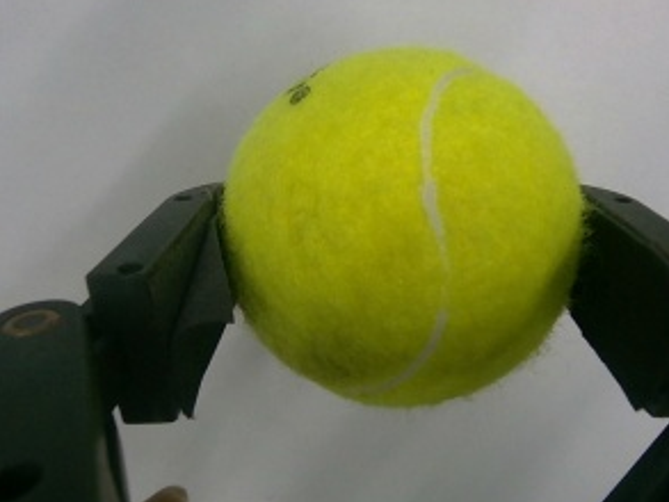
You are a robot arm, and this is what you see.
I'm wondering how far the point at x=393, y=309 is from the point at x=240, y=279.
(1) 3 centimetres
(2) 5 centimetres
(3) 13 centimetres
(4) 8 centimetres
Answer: (1) 3 centimetres
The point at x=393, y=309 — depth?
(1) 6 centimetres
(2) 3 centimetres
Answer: (1) 6 centimetres
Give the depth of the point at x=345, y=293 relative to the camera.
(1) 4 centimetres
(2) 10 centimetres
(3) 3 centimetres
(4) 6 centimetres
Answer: (4) 6 centimetres
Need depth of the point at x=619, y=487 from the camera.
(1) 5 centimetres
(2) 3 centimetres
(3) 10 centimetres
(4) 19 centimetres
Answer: (4) 19 centimetres
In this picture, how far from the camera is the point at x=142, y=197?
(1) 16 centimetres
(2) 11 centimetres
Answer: (1) 16 centimetres
